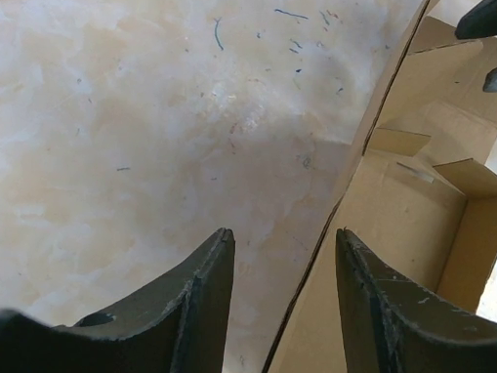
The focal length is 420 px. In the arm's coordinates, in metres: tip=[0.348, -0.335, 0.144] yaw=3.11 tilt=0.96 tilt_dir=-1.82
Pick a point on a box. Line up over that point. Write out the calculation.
Box: at (422, 201)
Where the gripper would land: (225, 227)
Error right in the picture ≈ 0.150 m
Error up in the picture ≈ 0.018 m
Picture right, in the arm's axes = (cos(yaw), sin(yaw)) = (cos(3.11), sin(3.11)) = (-1.000, 0.032)
Picture up, in the arm's axes = (-sin(yaw), cos(yaw)) = (-0.032, -1.000)
Move = error right · picture right + error up · picture up = 0.150 · (-1.000, 0.032) + 0.018 · (-0.032, -1.000) = (-0.151, -0.013) m
Goal = tip + move = (0.348, -0.335) + (-0.151, -0.013) = (0.197, -0.348) m
Distance to move = √((-0.151)² + (-0.013)²) = 0.152 m
Lined up before the move (within 0.02 m)? 0.152 ≥ 0.02, so no
